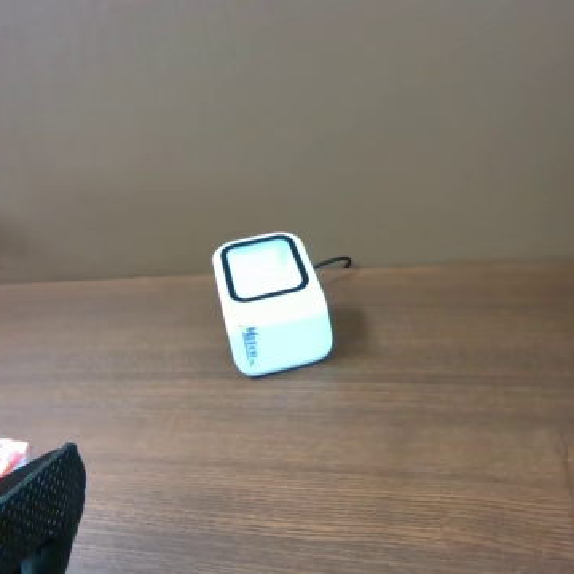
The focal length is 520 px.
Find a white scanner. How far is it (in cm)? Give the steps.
Pixel: (268, 286)
Edge pixels: (223, 314), (321, 290)
Size in the image = sqrt((321 - 223)^2 + (314 - 290)^2) = 101 px
Real size: about 8.6 cm
Depth = focal length * real size / size in the image = 520 * 8.6 / 101 = 44.3 cm
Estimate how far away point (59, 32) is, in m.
0.565
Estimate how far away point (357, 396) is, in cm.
41.4
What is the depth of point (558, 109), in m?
0.525
